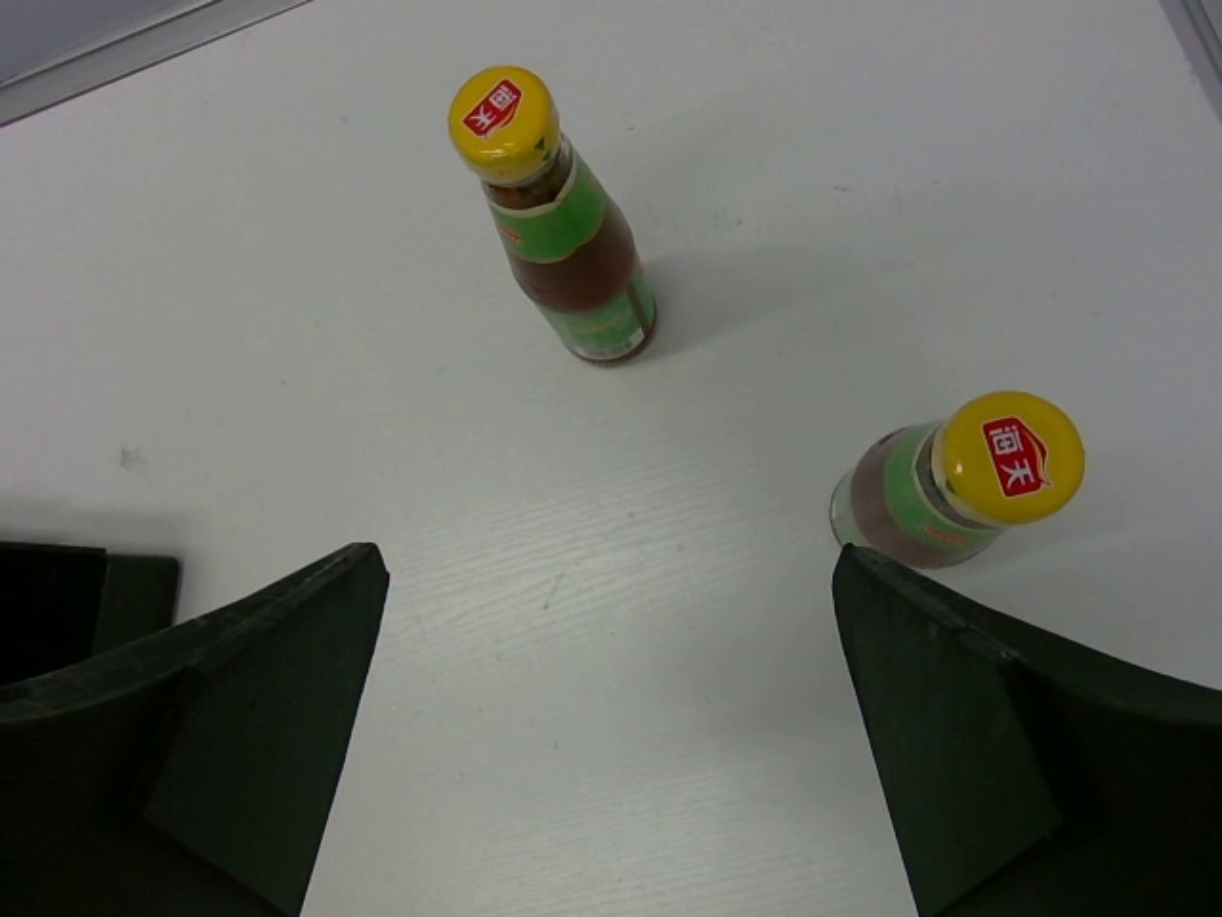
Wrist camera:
Is the breadth of the yellow lid seen at (1012, 453) smaller than 2 cm?
(A) No (B) Yes
A
Which one's nearer, the dark bottle seen at (566, 237) or the yellow lid seen at (1012, 453)?
(A) the yellow lid (B) the dark bottle
A
Length of the straight line joining the dark bottle seen at (566, 237) and the yellow lid seen at (1012, 453)?
(A) 16.2 cm (B) 10.1 cm (C) 26.0 cm
A
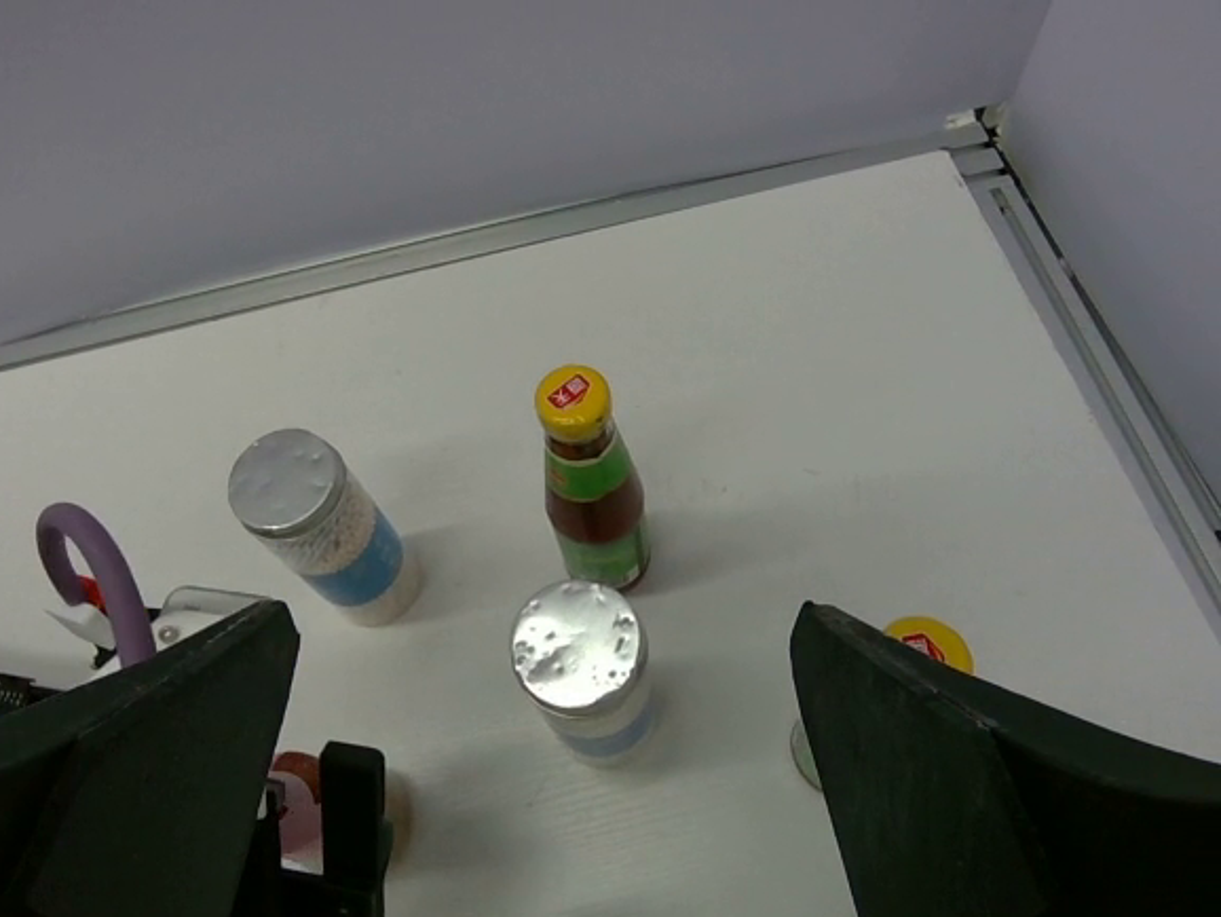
Is the breadth of the silver-lidded bottle seen at (294, 491) smaller than 10 cm?
(A) No (B) Yes
B
Length of the straight line joining the silver-lidded bottle seen at (294, 491) and the yellow cap seen at (571, 396)?
(A) 23.9 cm (B) 39.1 cm (C) 14.7 cm (D) 63.9 cm
C
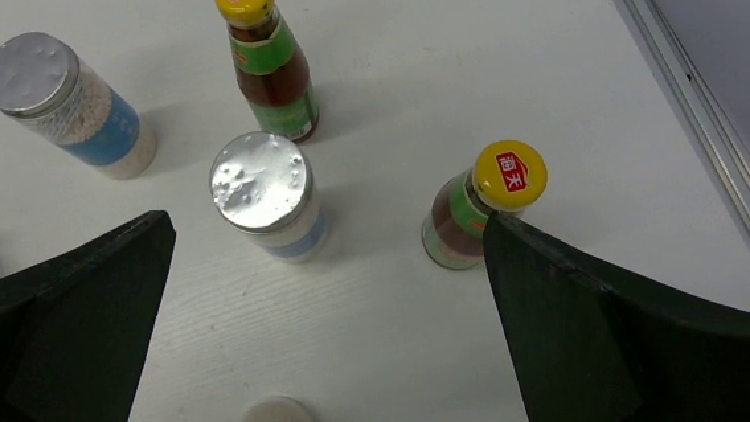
Length of the straight line joining the yellow cap seen at (509, 172) and the silver-lidded bottle seen at (36, 80)?
(A) 6.8 cm (B) 3.3 cm (C) 13.9 cm (D) 28.4 cm
D
